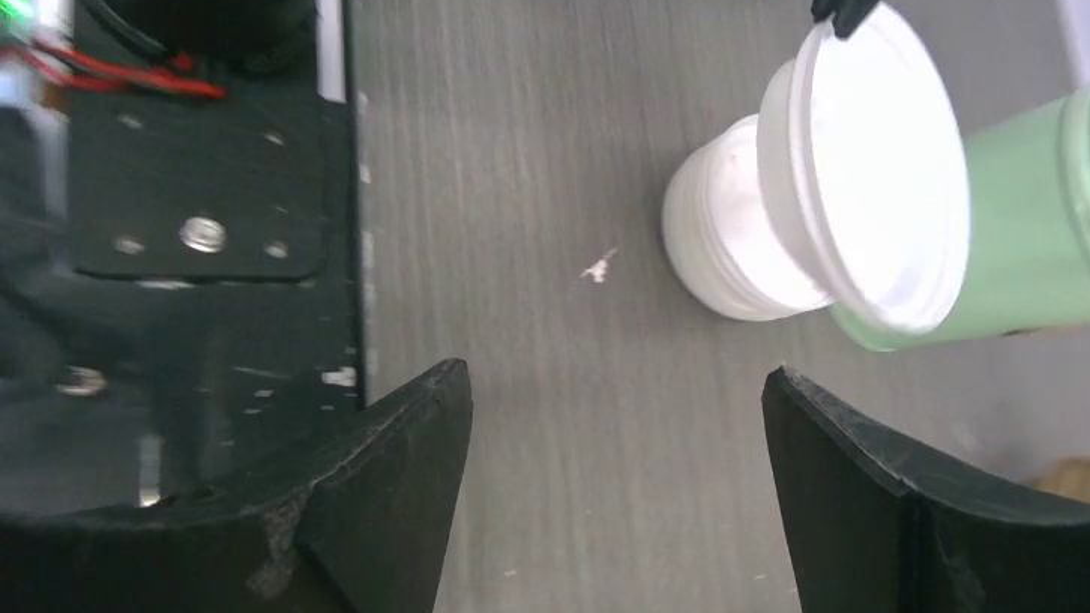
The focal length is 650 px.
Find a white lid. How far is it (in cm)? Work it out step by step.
Pixel: (859, 144)
Opposite edges: (815, 29), (916, 332)
Span in pixels = √((916 - 815)² + (332 - 29)²) = 319 px
Real span ≈ 8.8 cm
Distance = focal length · real span / span in pixels = 650 · 8.8 / 319 = 17.9 cm
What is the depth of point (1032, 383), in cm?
48.5
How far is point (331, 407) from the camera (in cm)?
22.2
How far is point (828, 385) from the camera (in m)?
0.362
